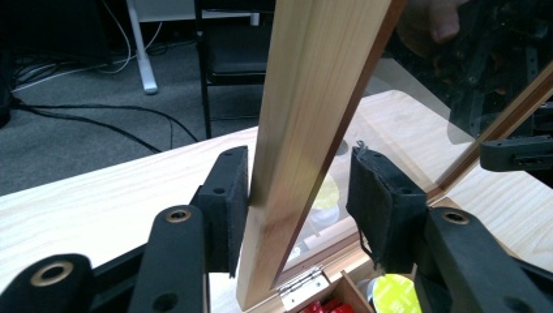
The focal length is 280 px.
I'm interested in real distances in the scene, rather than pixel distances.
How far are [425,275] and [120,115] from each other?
1606 millimetres

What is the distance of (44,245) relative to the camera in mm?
282

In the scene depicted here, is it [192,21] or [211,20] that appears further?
[192,21]

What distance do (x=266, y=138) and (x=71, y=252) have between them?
30.0cm

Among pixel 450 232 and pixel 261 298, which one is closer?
pixel 450 232

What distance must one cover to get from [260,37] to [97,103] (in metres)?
0.934

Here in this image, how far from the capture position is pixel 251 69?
41.16 inches

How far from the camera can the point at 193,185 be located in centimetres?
35.7

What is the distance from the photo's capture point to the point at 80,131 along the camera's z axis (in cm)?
131.8

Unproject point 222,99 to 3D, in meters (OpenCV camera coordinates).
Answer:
(-0.303, -0.322, 1.621)

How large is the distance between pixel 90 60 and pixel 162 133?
647 mm

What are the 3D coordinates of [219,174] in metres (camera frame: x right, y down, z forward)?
(-0.017, 0.005, 0.084)

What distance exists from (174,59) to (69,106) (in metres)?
0.722

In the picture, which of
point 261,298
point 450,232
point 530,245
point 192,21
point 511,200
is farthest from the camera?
point 192,21

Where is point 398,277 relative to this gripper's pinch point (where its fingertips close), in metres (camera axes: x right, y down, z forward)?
(0.087, 0.089, 0.110)

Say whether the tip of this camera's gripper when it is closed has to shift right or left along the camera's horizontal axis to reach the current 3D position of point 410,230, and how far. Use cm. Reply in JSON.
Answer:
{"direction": "right", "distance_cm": 2.5}

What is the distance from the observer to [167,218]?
0.067 metres

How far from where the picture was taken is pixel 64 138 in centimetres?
127.0

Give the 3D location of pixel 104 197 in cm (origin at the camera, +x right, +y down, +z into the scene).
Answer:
(-20.0, 4.9, 33.0)

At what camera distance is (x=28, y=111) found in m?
1.369

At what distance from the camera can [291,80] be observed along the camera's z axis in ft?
0.211

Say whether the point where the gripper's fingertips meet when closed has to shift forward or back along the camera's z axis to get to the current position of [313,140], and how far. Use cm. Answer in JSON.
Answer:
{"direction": "back", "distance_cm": 3.3}

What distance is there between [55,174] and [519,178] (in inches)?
56.67

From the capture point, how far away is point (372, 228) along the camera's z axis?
3.24 inches

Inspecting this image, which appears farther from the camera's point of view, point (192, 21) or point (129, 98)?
point (192, 21)

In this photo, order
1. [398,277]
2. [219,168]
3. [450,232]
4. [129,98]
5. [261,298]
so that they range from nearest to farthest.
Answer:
[450,232] → [219,168] → [261,298] → [398,277] → [129,98]

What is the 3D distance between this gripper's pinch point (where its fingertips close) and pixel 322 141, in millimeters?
33
